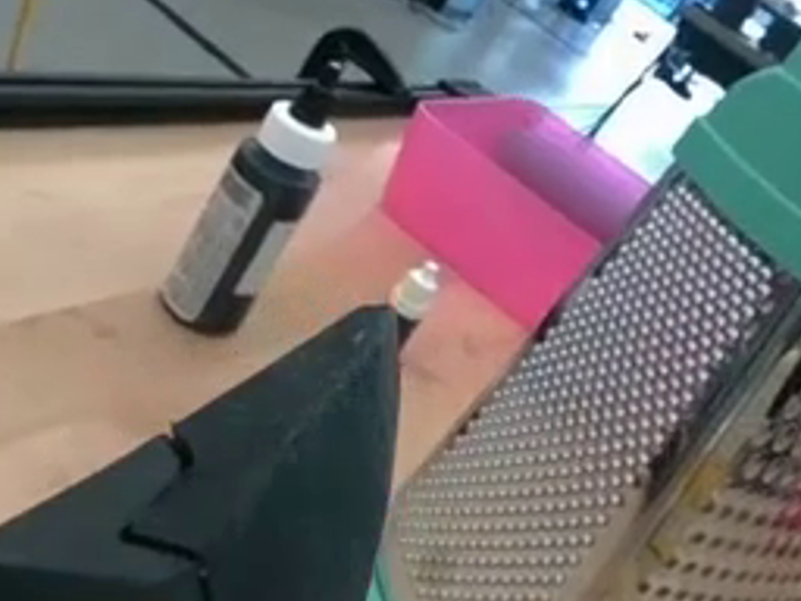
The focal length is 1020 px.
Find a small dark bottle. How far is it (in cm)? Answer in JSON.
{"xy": [267, 186], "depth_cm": 38.2}
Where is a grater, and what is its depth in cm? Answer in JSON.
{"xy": [636, 521], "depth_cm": 27.3}
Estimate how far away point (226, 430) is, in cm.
7.5
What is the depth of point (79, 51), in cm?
257.4
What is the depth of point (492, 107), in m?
0.682
